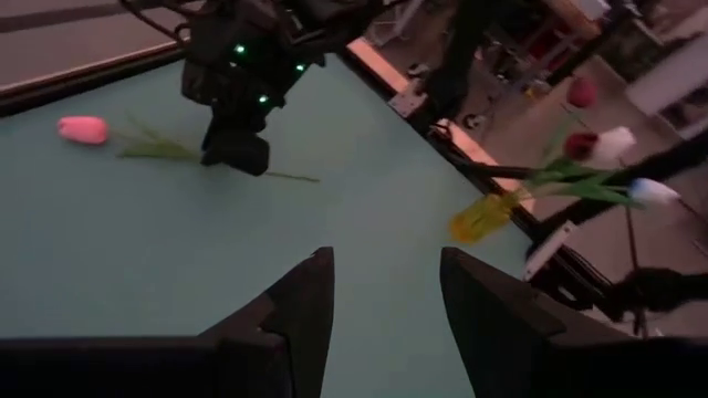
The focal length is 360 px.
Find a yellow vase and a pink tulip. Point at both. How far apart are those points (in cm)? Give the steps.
Yellow vase: at (485, 216), depth ≈ 66.1 cm
Pink tulip: at (82, 128), depth ≈ 42.6 cm
Gap across the image ≈ 57.9 cm
Depth gap = 66.1 − 42.6 = 23.5 cm
Total distance = √(gap across the image² + depth gap²) = √(57.9² + 23.5²) = 62.5 cm
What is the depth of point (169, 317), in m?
0.390
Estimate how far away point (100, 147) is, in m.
0.447
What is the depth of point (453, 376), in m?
0.526
